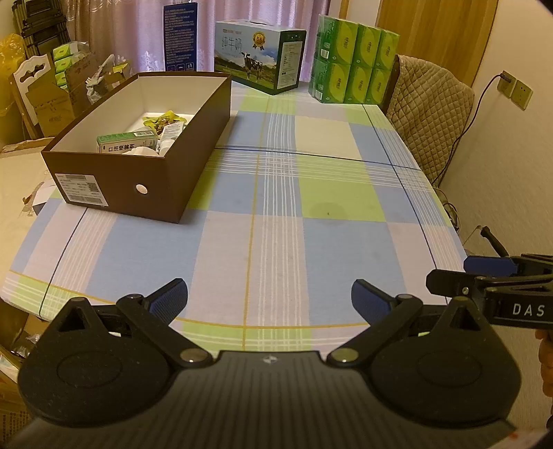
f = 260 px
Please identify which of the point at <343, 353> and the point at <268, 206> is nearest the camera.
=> point at <343, 353>
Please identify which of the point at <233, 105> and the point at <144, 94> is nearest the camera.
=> point at <144, 94>
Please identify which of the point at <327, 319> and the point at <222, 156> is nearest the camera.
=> point at <327, 319>
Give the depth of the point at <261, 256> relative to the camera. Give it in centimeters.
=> 34.4
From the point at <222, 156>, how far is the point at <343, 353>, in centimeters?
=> 46.1
